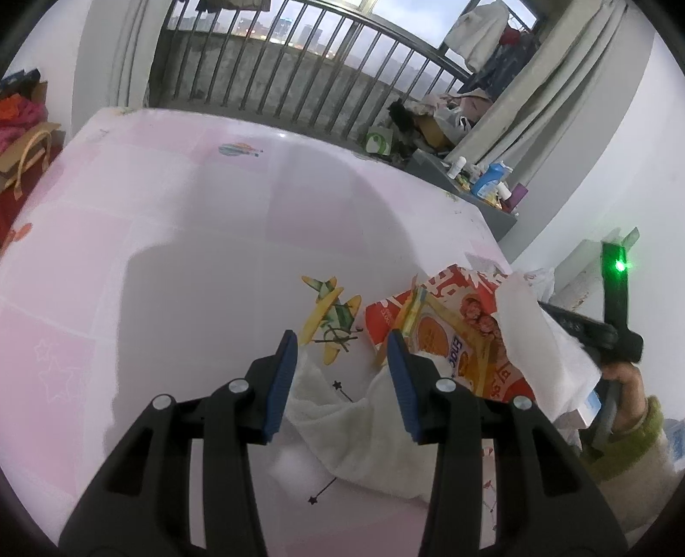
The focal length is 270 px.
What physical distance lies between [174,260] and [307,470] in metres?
0.16

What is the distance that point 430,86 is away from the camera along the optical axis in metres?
1.71

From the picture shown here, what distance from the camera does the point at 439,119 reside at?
1.28 metres

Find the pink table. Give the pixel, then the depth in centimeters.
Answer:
[192,222], 19.1 centimeters

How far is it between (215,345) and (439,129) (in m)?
1.62

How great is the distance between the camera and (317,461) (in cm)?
12.0

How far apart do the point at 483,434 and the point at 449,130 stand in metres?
1.59

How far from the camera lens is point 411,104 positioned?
1.46m

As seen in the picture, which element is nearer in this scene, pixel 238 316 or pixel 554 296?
pixel 238 316

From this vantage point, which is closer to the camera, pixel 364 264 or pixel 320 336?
pixel 320 336

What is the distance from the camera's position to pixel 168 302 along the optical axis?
0.470 feet

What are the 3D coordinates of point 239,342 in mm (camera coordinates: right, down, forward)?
(-62, 39, 148)

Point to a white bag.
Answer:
(543,342)

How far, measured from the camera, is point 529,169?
1173 millimetres

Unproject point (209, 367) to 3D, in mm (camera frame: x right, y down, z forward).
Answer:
(-76, 51, 131)

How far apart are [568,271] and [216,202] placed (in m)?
2.01

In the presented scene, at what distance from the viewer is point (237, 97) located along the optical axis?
1.68 metres

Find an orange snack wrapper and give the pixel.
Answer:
(463, 338)

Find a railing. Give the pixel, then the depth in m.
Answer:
(299, 85), 1.683 m

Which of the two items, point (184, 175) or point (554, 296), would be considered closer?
point (184, 175)

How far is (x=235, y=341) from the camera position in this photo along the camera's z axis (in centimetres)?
14.7
